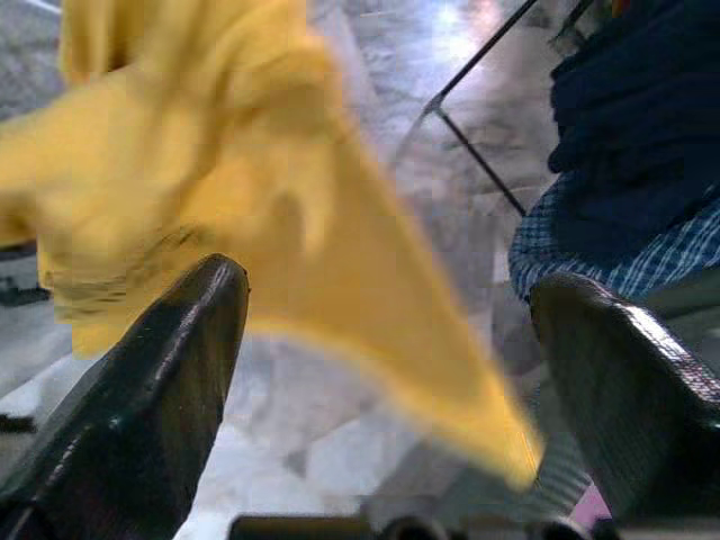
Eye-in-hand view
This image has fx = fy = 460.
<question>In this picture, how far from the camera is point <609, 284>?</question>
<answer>Close to 53.2 cm.</answer>
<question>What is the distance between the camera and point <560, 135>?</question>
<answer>It's about 63.9 cm away.</answer>
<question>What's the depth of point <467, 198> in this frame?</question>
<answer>Estimated at 117.6 cm.</answer>
